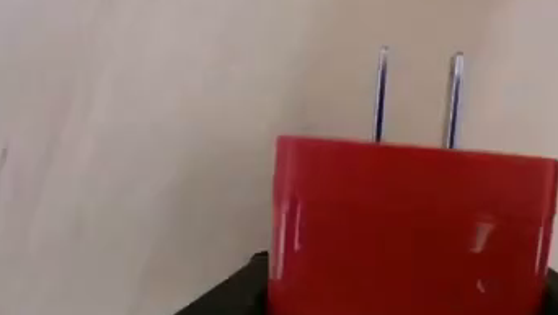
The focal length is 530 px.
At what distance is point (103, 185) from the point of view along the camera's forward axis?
0.13 m

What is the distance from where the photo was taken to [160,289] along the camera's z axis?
0.13 meters

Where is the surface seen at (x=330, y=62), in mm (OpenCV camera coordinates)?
(13, -24, 134)

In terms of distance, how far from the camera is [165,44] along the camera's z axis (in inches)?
5.13

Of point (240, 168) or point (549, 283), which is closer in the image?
point (549, 283)

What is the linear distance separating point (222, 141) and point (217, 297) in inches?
2.13

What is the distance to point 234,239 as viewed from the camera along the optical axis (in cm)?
13.0

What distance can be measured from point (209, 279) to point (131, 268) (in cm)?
1.8

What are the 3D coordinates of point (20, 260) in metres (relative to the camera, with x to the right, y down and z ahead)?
(-0.058, 0.023, 0.125)

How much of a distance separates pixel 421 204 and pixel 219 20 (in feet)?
0.25

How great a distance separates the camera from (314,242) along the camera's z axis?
0.265 ft

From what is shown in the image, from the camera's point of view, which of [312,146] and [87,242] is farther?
[87,242]

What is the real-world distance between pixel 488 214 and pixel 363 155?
21 mm

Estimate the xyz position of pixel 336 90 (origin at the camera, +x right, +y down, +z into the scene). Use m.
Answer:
(0.015, -0.017, 0.134)

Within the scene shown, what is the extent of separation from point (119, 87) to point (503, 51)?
99mm

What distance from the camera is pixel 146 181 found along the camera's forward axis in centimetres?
12.8

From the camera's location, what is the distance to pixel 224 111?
0.13 m

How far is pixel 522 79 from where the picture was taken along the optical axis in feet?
0.46

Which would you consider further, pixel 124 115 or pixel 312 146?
pixel 124 115

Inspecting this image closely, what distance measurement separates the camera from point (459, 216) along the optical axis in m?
0.08

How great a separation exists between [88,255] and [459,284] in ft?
0.28
